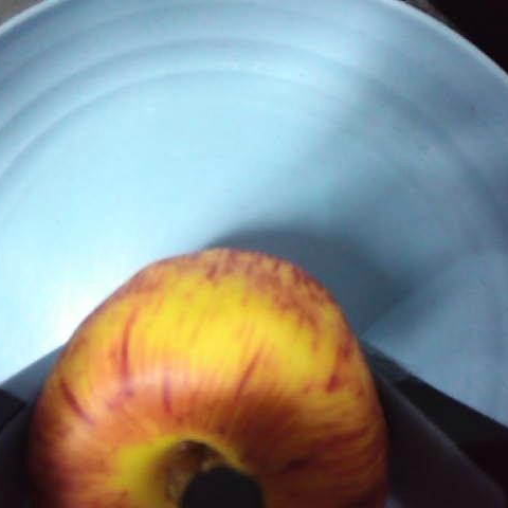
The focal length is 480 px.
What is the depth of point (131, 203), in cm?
13.9
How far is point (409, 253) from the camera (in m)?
0.13
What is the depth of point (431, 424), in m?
0.09
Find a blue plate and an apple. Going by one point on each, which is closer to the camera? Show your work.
Blue plate: at (184, 137), depth: about 13.6 cm
Apple: at (206, 370), depth: about 7.2 cm
Compare the depths: 7.2 < 13.6
Closer: apple
